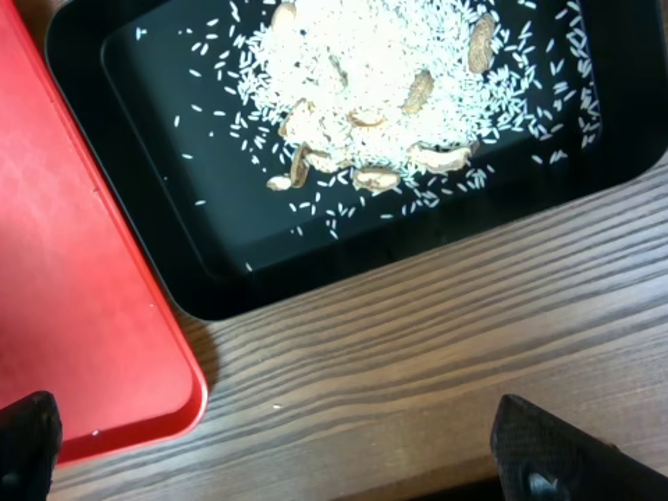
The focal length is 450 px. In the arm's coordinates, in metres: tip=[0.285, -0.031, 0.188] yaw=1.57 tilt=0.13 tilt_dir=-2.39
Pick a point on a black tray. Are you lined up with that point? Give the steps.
Black tray: at (117, 71)
Spot straight below the gripper: (305, 203)
Offset right in the image ≈ -0.112 m
Offset up in the image ≈ 0.076 m
Image right, in the arm's axes = (cos(yaw), sin(yaw)) = (cos(1.57), sin(1.57)) = (0.001, 1.000)
Image up, in the arm's axes = (-sin(yaw), cos(yaw)) = (-1.000, 0.001)
Move = offset right × image right + offset up × image up = -0.112 × (0.001, 1.000) + 0.076 × (-1.000, 0.001) = (-0.076, -0.112) m
Goal = tip + move = (0.285, -0.031) + (-0.076, -0.112) = (0.209, -0.143) m
Distance to move = √((-0.076)² + (-0.112)²) = 0.135 m
Lined up (within 0.02 m)? 0.135 ≥ 0.02, so no
